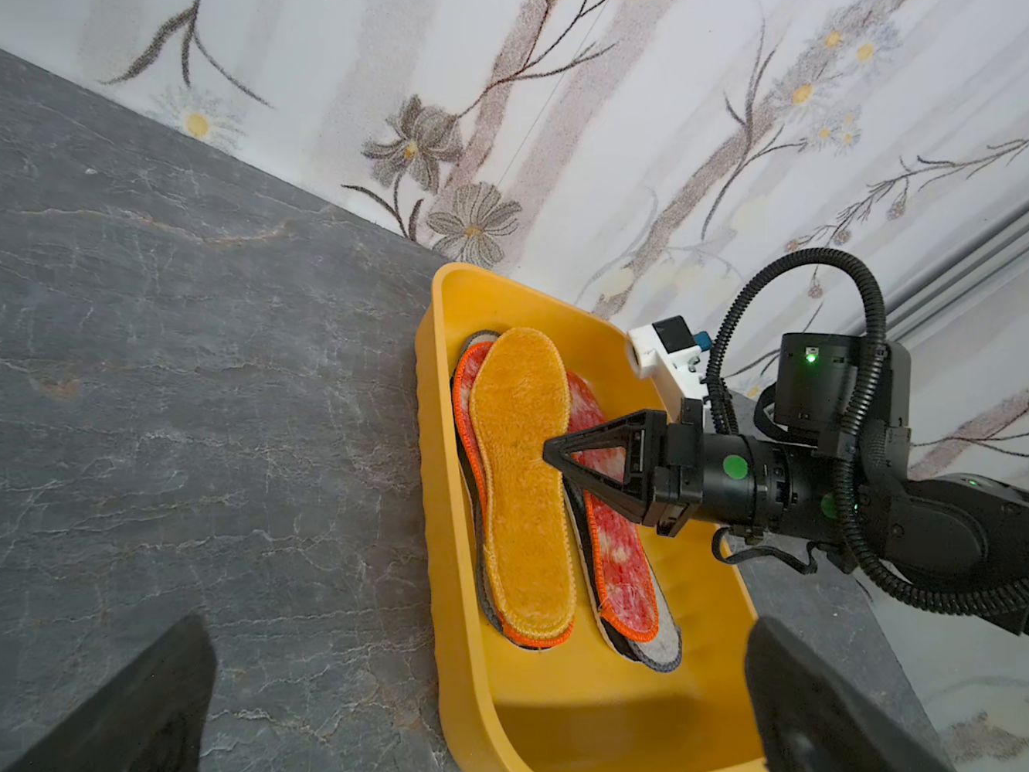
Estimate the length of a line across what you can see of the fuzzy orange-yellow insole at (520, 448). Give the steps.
Real size ≈ 21.5 cm
Edge pixels: (516, 328), (529, 642)
Size in the image = sqrt((529 - 516)^2 + (642 - 328)^2) = 314 px
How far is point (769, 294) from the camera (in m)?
0.711
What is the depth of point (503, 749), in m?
0.223
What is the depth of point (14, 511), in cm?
23.8
